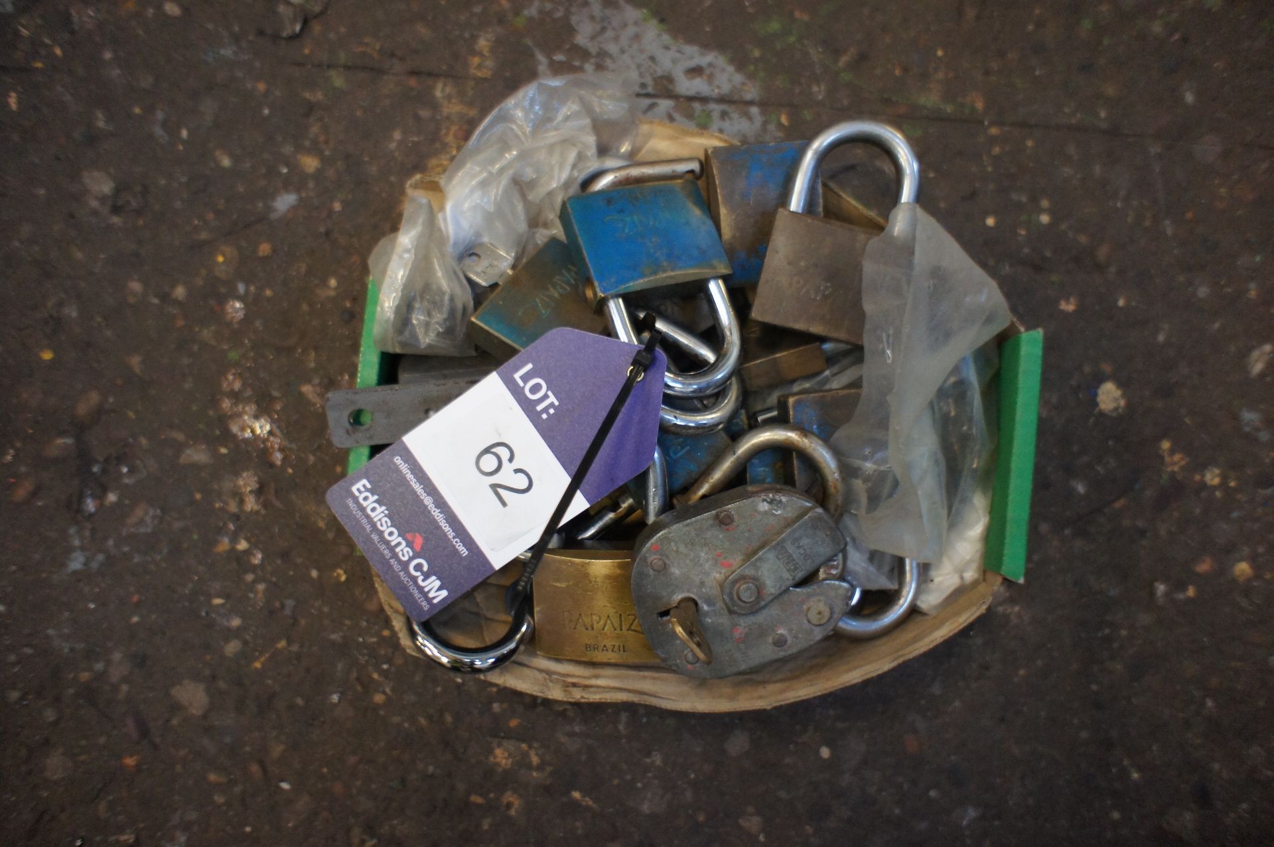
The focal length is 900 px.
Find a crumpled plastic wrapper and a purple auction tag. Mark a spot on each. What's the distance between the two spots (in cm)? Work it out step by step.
Crumpled plastic wrapper: at (923, 391), depth ≈ 29.6 cm
Purple auction tag: at (498, 466), depth ≈ 27.0 cm
Difference across the image ≈ 13.7 cm
Depth difference = 29.6 - 27.0 = 2.6 cm
Total distance = √(difference across the image² + depth difference²) = √(13.7² + 2.6²) = 13.9 cm
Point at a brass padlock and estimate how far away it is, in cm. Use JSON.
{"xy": [826, 243], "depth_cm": 30.5}
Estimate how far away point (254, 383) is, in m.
0.382
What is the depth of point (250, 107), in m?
0.385
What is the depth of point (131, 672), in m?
0.387
